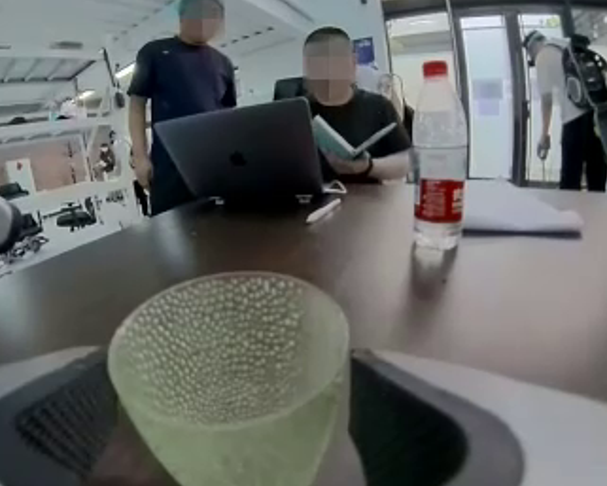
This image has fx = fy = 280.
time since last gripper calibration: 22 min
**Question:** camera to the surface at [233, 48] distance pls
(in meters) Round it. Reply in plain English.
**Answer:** The depth of the surface at [233, 48] is 4.04 meters.

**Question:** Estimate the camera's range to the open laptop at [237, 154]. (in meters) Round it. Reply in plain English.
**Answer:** The picture puts the open laptop at [237, 154] at a depth of 0.52 meters.

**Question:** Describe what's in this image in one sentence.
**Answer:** A greenish translucent cup is close to the camera at a dark table with an open laptop, a pen and a red-capped bottle, while one person sits holding an open book and others stand in the background.

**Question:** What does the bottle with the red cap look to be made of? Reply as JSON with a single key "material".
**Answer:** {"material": "clear plastic"}

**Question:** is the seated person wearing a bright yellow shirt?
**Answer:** No, it's black.

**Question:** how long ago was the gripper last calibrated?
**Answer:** 22 minutes ago

